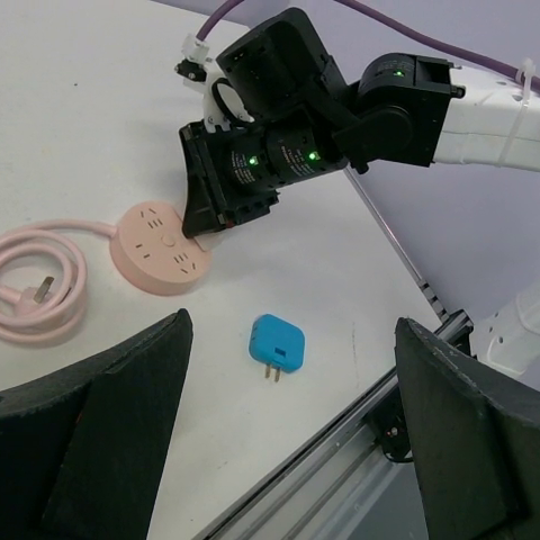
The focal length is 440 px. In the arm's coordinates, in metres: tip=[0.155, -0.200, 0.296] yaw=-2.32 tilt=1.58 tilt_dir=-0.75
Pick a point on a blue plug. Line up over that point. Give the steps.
Blue plug: pixel (278, 340)
Going straight down, the gripper lands at: (64, 489)
Error right in the image ≈ 0.165 m
Error up in the image ≈ 0.181 m
Image right, in the arm's axes = (cos(yaw), sin(yaw)) = (cos(-2.32), sin(-2.32)) = (-0.681, -0.732)
Image up, in the arm's axes = (-sin(yaw), cos(yaw)) = (0.732, -0.681)
Move = error right × image right + error up × image up = 0.165 × (-0.681, -0.732) + 0.181 × (0.732, -0.681) = (0.020, -0.244) m
Goal = tip + move = (0.155, -0.200) + (0.020, -0.244) = (0.175, -0.444) m
Distance to move = √(0.020² + (-0.244)²) = 0.245 m
Lined up before the move (within 0.02 m)? 0.245 ≥ 0.02, so no
